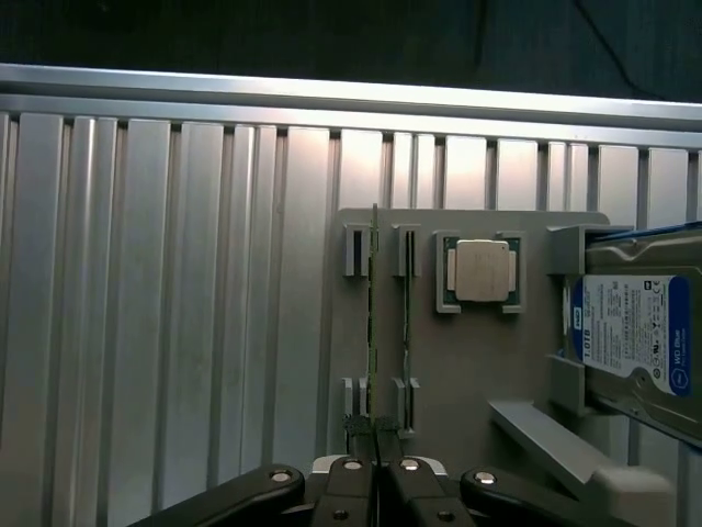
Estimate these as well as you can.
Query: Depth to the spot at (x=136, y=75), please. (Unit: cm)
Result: Around 32.0 cm.
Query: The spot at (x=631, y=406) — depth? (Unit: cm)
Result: Around 24.1 cm.
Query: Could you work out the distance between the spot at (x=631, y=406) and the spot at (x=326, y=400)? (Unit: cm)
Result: Around 19.3 cm.
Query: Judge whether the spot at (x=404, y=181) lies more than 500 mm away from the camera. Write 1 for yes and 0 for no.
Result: 0
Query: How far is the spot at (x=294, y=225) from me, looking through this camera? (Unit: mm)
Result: Around 322 mm.
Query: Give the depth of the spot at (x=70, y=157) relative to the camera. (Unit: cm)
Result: Around 32.1 cm.
